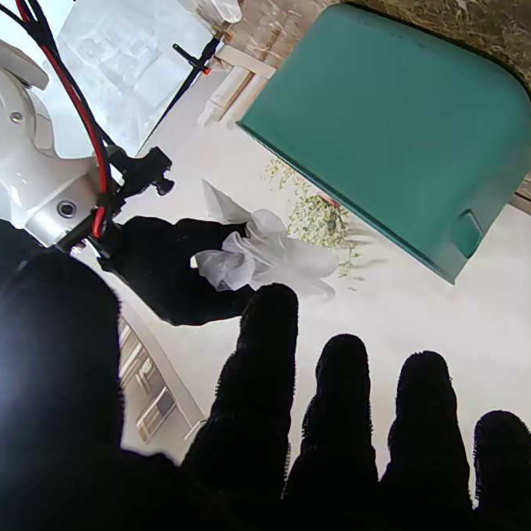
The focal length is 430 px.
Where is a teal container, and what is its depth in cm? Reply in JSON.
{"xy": [386, 112], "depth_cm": 33.2}
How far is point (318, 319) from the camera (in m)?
0.778
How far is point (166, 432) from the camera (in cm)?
90.1
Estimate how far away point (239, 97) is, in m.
1.093
